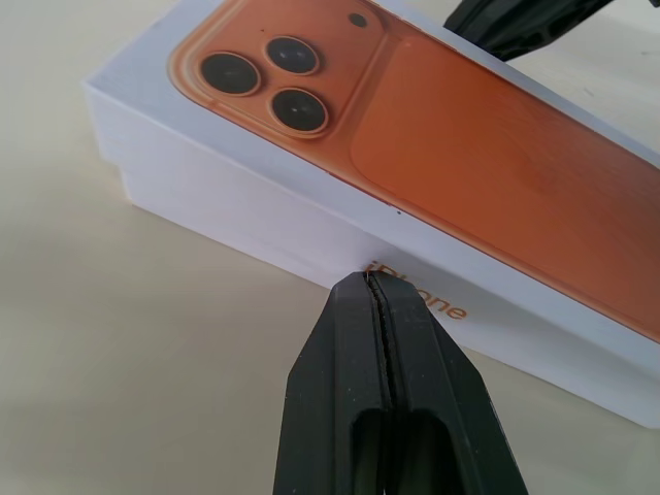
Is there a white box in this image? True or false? True.
